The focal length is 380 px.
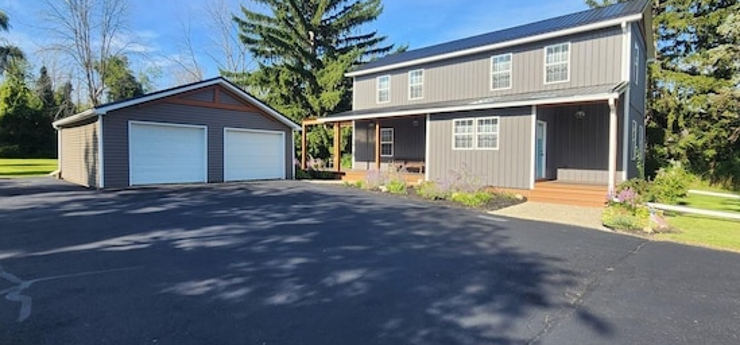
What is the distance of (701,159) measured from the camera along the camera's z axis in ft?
60.9

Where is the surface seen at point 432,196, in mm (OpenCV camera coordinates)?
(1864, 697, 11321)

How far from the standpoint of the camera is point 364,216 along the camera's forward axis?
27.8 ft

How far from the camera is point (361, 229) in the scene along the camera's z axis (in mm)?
7090

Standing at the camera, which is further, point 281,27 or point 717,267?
point 281,27

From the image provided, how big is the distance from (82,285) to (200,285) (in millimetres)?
1215

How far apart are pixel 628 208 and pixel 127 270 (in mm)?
10366

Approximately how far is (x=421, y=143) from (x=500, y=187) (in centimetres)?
542

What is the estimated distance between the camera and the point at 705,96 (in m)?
16.8

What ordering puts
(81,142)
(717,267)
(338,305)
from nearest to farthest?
(338,305) < (717,267) < (81,142)

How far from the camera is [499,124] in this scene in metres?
12.4

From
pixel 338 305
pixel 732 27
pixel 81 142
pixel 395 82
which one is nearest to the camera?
pixel 338 305

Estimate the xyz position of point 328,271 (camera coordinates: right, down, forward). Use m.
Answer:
(-0.50, 1.20, 4.66)

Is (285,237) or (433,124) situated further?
(433,124)

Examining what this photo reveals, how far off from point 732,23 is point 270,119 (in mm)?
16680

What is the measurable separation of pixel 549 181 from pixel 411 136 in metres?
6.57

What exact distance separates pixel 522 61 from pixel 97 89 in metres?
30.9

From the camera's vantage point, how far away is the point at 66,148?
16502 mm

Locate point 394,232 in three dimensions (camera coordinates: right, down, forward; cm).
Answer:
(45, 109, 696)

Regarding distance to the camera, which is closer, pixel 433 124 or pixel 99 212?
pixel 99 212

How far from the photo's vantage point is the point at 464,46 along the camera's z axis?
1556 cm

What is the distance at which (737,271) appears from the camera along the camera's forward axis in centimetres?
499

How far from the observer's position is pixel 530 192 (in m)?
11.6
